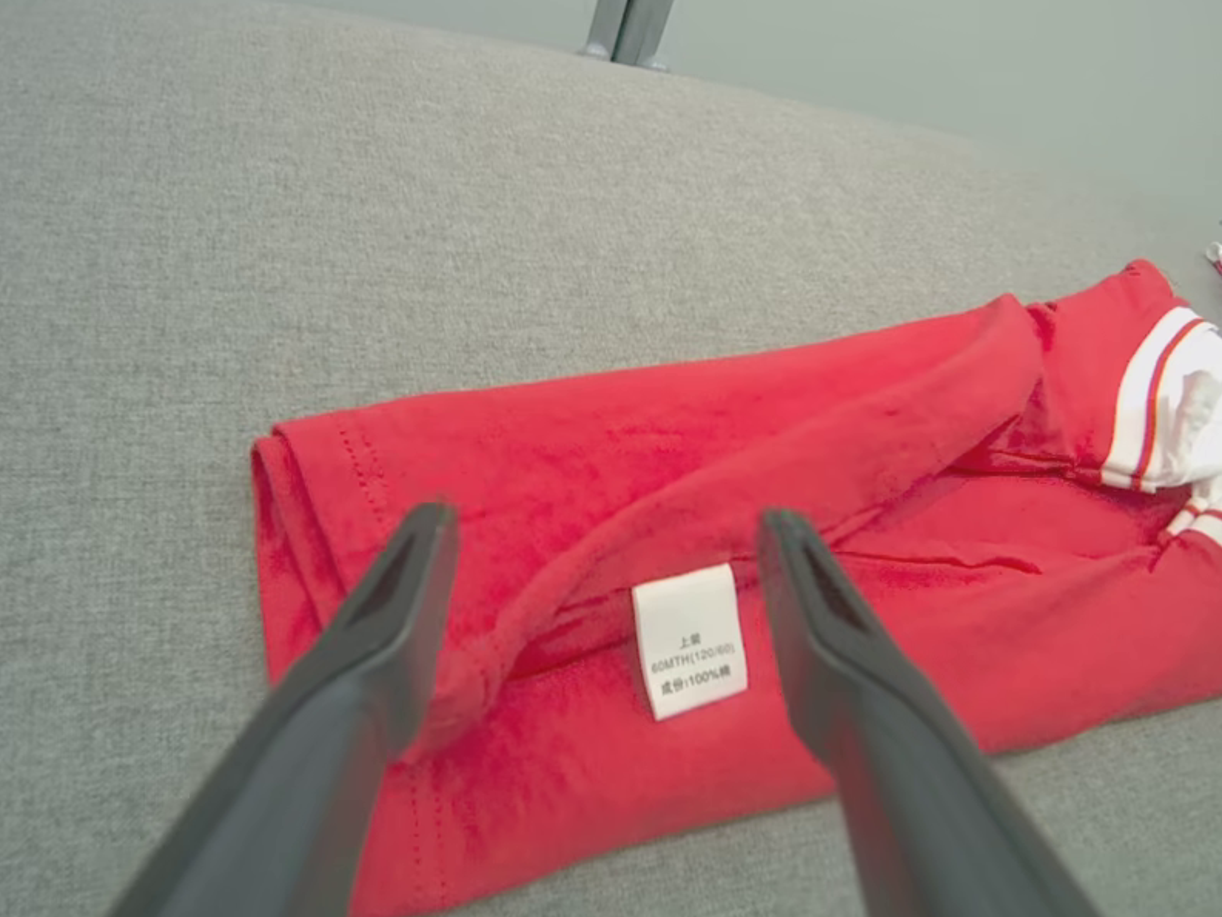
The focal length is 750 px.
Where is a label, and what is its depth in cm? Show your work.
Location: (683, 604)
Edge pixels: (677, 577), (703, 704)
Span in pixels = √((703 − 677)² + (704 − 577)²) = 130 px
Actual span ≈ 3.0 cm
Distance from the camera = focal length × actual span ÷ span in pixels = 750 × 3.0 ÷ 130 = 17.3 cm
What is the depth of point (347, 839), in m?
0.069
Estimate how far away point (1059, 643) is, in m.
0.214
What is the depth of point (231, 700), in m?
0.158
